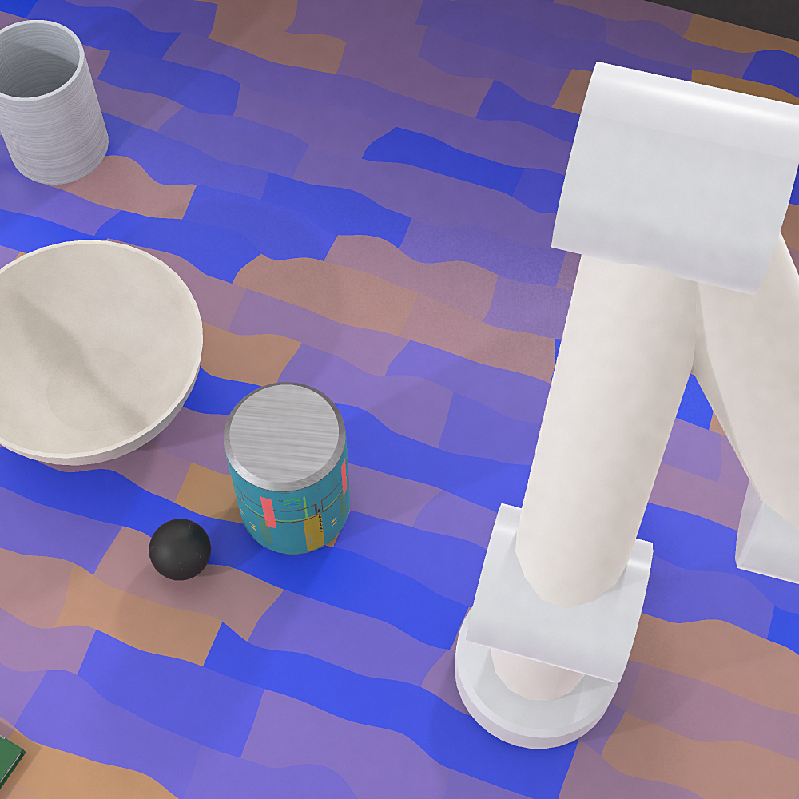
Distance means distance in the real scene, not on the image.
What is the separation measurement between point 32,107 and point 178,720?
439 mm

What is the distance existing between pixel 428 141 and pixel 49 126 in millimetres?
286

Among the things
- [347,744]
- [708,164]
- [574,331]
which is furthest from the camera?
[347,744]

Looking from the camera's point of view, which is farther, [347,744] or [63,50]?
[63,50]

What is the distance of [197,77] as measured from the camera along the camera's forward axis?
109.7 cm

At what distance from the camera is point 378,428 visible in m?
0.951

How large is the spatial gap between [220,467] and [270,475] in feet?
0.431

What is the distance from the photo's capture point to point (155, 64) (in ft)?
3.620

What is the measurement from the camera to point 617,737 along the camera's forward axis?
0.852 metres

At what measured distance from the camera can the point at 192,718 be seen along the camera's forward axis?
2.808ft

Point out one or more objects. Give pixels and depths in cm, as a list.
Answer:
- bowl (93,351): 97.4 cm
- ball (180,549): 86.8 cm

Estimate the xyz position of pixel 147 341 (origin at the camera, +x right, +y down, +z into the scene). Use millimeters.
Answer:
(-179, -41, 971)

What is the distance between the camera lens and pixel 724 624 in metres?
0.887

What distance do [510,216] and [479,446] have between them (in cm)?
19.5

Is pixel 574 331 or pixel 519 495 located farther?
pixel 519 495

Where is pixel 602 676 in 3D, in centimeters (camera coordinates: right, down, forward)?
(10.7, 14.6, 72.4)

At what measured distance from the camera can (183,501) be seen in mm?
925

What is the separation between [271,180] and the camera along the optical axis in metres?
1.050
